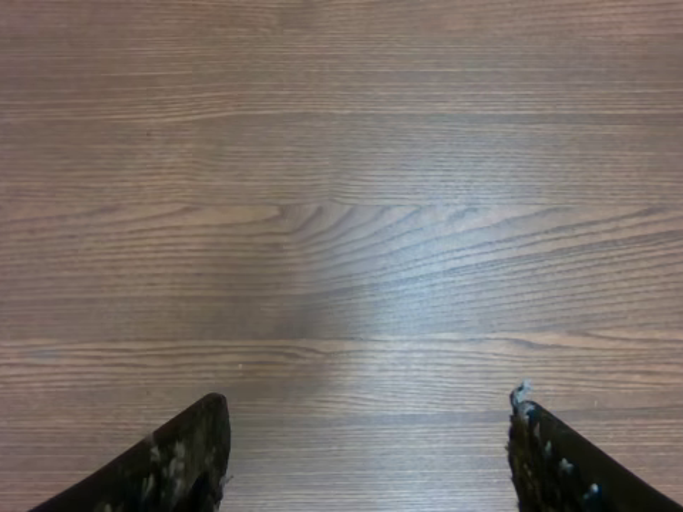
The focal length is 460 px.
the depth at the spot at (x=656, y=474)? 411 millimetres
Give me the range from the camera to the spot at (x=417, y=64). 445 millimetres
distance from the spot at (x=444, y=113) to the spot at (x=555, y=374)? 271 millimetres
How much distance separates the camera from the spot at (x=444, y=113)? 441 millimetres
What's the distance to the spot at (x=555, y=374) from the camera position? 420 millimetres
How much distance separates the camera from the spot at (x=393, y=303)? 427 millimetres
